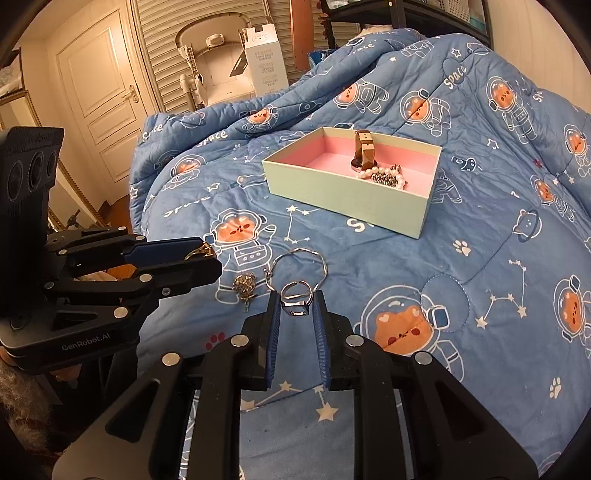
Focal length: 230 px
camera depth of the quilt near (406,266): 185 mm.
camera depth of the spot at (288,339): 157 mm.
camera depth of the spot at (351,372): 68 mm.
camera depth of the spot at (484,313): 137 mm.
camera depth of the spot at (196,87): 1033 mm.
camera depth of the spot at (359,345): 75 mm.
